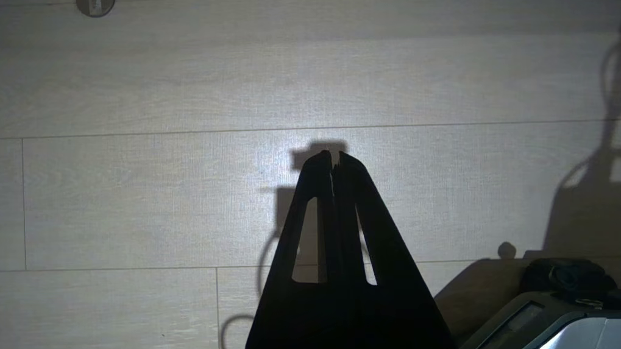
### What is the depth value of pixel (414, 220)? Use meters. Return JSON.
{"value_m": 0.572}

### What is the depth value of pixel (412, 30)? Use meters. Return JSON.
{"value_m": 0.575}

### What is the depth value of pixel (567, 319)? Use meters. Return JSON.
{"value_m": 0.334}

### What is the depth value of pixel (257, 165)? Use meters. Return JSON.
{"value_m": 0.571}

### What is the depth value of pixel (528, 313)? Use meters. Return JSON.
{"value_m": 0.374}

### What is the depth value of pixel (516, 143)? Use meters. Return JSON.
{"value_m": 0.576}

